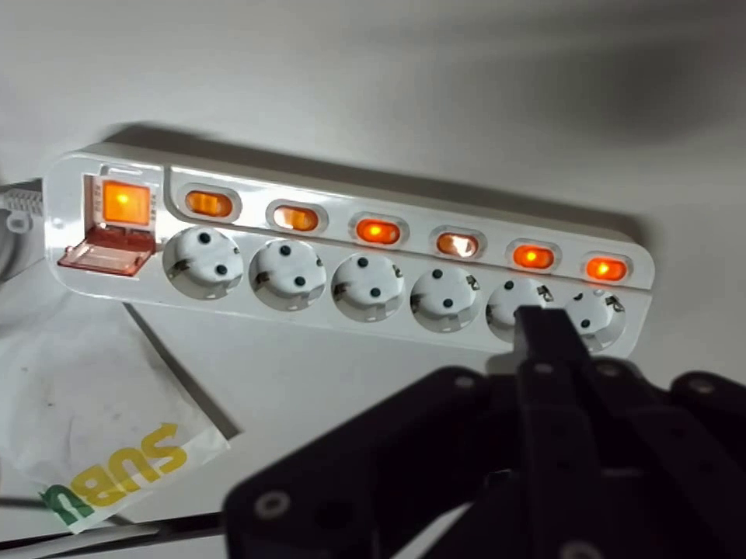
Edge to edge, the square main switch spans 0.023 m.
